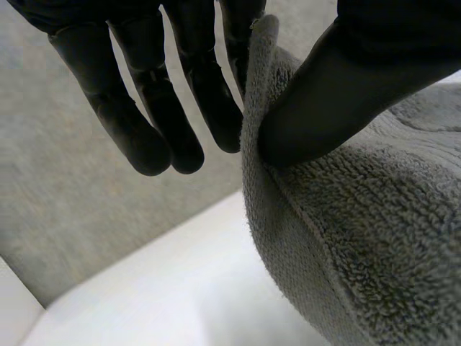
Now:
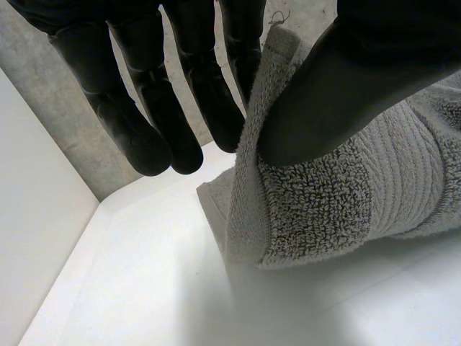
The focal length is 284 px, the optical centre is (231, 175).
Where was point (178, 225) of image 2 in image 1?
out of view
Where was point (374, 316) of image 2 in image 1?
out of view
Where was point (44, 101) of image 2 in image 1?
out of view
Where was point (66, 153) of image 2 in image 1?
[8, 258]
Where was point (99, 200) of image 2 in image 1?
[44, 306]
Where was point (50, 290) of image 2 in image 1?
out of view
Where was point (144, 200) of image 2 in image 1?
[84, 316]
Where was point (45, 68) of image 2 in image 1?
out of view
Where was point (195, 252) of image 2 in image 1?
out of view
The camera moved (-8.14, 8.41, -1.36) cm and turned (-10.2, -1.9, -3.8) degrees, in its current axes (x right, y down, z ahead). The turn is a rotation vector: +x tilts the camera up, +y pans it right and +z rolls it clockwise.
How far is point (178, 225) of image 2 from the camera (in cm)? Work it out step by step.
In image 1: out of view, so can't triangulate
Estimated depth ≈ 36.9 cm
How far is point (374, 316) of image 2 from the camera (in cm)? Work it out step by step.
In image 1: out of view, so can't triangulate
Estimated depth ≈ 15.8 cm
